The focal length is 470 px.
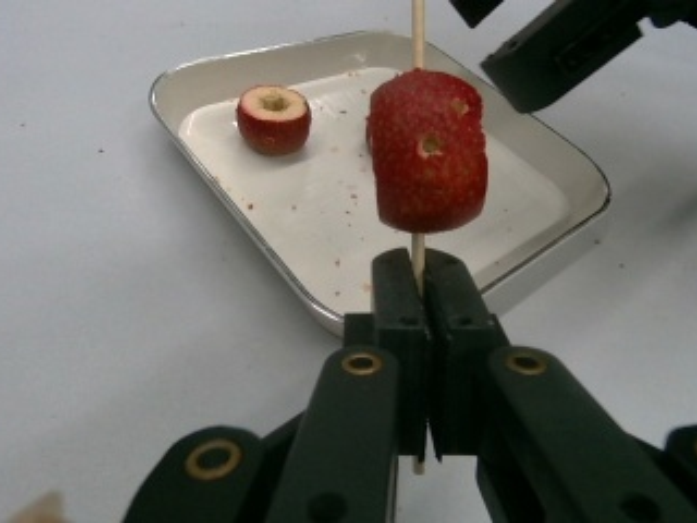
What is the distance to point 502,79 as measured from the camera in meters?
0.143

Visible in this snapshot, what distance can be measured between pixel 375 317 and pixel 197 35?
0.750 ft

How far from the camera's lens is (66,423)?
0.119m

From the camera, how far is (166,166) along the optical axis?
0.183 m

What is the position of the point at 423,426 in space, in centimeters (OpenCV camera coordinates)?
(1.3, 2.8, 7.9)

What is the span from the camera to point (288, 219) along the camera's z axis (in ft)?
0.565

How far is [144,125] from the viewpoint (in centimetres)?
19.6

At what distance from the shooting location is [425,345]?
77 millimetres

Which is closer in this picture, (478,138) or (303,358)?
(478,138)

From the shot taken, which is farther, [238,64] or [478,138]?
[238,64]

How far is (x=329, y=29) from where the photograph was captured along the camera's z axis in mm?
281

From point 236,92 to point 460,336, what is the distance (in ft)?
0.586

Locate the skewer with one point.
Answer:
(417, 27)

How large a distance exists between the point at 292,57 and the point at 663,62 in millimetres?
296

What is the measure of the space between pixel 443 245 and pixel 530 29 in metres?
0.077

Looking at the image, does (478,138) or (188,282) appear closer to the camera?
(478,138)

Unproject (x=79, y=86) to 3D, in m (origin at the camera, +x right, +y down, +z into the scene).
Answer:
(-0.115, -0.075, 0.206)

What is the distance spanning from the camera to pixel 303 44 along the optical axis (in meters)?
0.224
